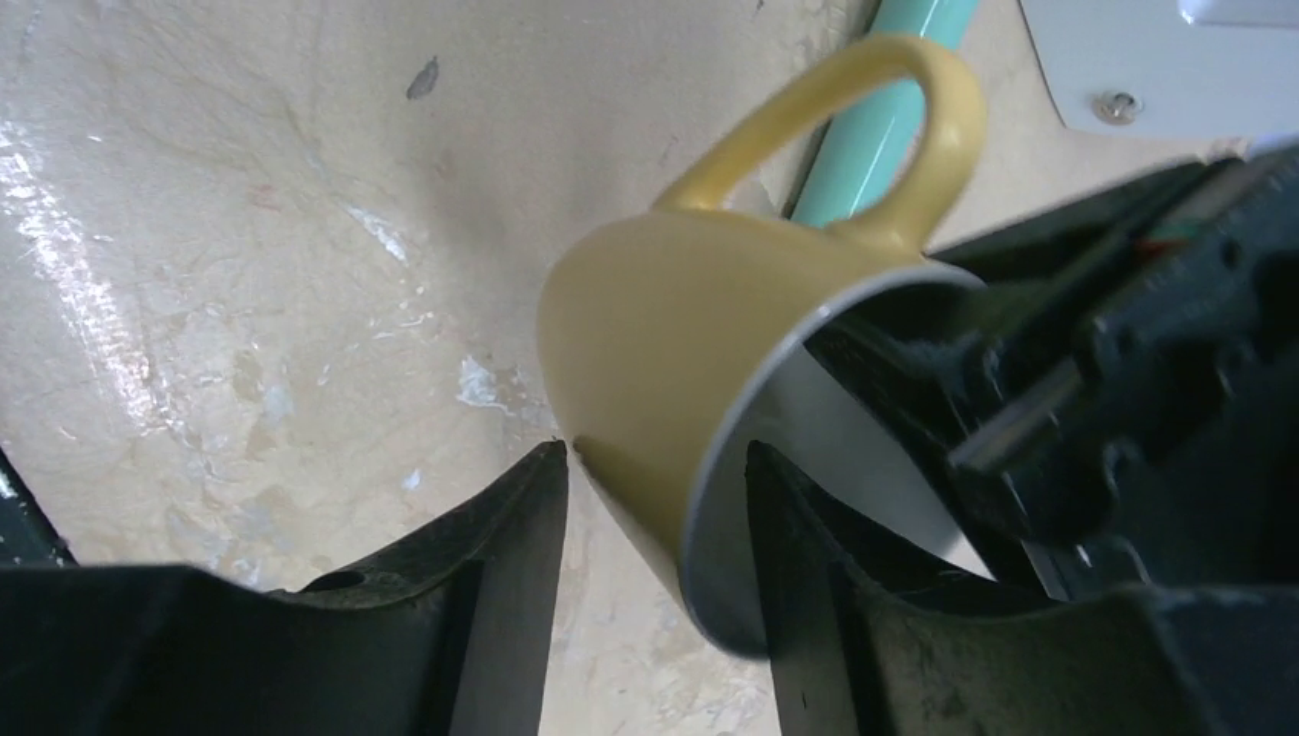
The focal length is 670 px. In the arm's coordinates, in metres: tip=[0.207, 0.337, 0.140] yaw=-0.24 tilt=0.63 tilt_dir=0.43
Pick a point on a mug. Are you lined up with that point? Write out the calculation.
Mug: at (674, 336)
Going straight down, the gripper lands at: (484, 319)
Gap right in the picture ~ -0.003 m
Gap up in the picture ~ 0.043 m, ignoring height (the point only appears below the landing spot because of the viewpoint)
Picture right, in the arm's axes = (cos(yaw), sin(yaw)) = (cos(-0.24), sin(-0.24)) = (0.971, -0.238)
Picture up, in the arm's axes = (-sin(yaw), cos(yaw)) = (0.238, 0.971)
Move = gap right * picture right + gap up * picture up = -0.003 * (0.971, -0.238) + 0.043 * (0.238, 0.971) = (0.007, 0.042) m
Goal = tip + move = (0.207, 0.337) + (0.007, 0.042) = (0.214, 0.379) m
Length of the move = sqrt(0.007**2 + 0.042**2) = 0.043 m
Lined up (within 0.02 m)? 0.043 >= 0.02, so no
